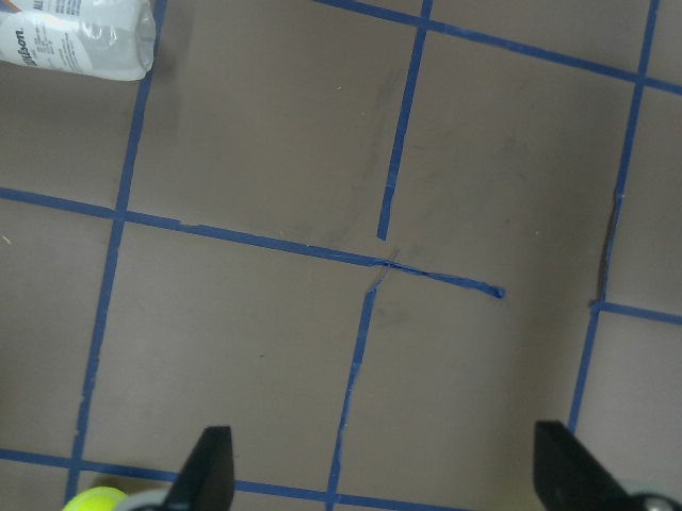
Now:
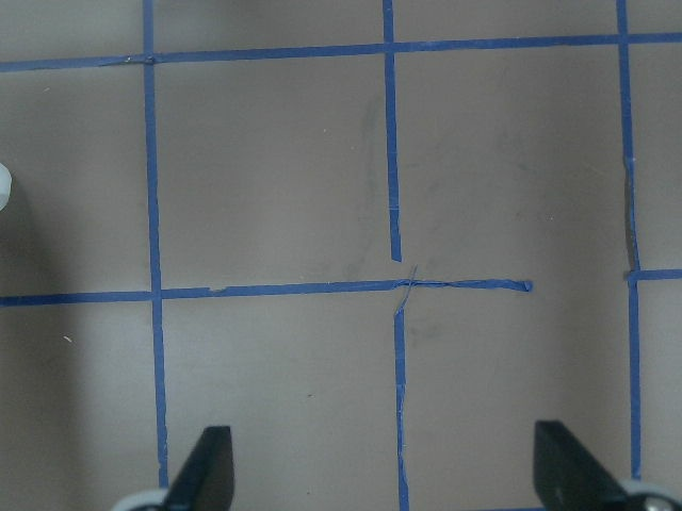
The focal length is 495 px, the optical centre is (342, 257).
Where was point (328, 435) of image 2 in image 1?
[270, 401]
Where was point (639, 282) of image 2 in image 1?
[601, 312]
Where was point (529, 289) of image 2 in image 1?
[501, 296]
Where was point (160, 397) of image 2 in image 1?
[98, 326]
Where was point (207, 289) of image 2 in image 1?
[177, 221]
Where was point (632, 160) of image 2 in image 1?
[621, 196]
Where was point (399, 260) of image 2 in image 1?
[383, 238]
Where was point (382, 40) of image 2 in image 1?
[418, 14]
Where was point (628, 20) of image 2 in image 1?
[649, 63]
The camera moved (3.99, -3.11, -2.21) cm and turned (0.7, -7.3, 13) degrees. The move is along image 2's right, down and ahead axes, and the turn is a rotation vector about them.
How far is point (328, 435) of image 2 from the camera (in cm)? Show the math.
Same point in image 1: (270, 401)
Lens distortion: small
Corrected for the turn = (270, 401) rotated by (-0.7, 7.3, -13) degrees = (368, 412)
Shift in x = 368 - 328 = 40 px
Pixels from centre = 368 - 342 = 26 px
Depth = (focal length * move right - pixels from centre * move ahead) / shift = (495 * 3.99 - 26 * (-2.21)) / 40 = (1975.05 - (-57.46)) / 40 = 2032.51 / 40 = 50.8 cm
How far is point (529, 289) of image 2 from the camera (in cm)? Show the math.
Same point in image 1: (501, 296)
Lens distortion: small
Corrected for the turn = (501, 296) rotated by (-0.7, 7.3, -13) degrees = (579, 258)
Shift in x = 579 - 529 = 50 px
Pixels from centre = 579 - 342 = 237 px
Depth = (focal length * move right - pixels from centre * move ahead) / shift = (495 * 3.99 - 237 * (-2.21)) / 50 = (1975.05 - (-523.77)) / 50 = 2498.82 / 50 = 50.0 cm
